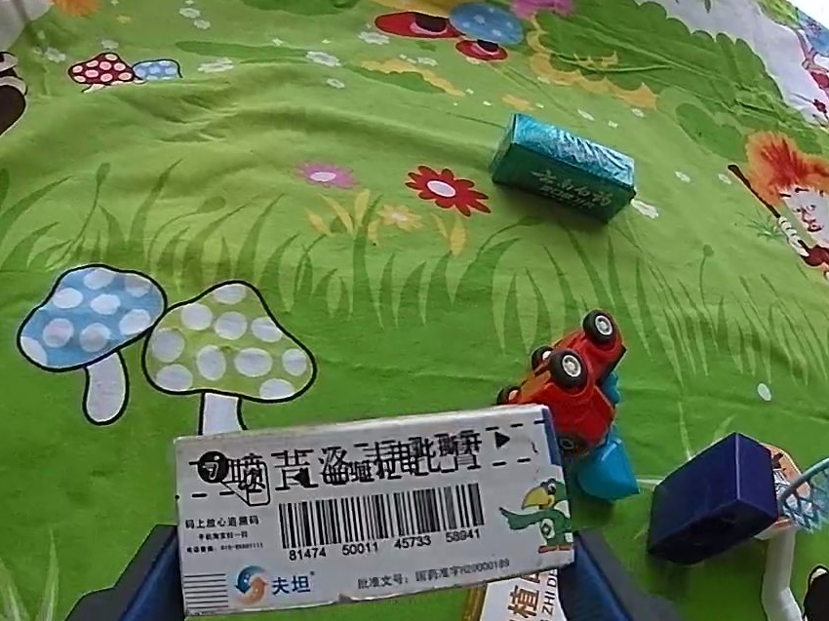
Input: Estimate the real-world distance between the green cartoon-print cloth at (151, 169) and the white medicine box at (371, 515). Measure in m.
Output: 0.204 m.
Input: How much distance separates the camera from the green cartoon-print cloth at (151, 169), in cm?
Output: 24.2 cm.
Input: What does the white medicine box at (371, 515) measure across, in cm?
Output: 3.3 cm.
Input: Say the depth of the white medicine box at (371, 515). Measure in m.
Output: 0.105 m.
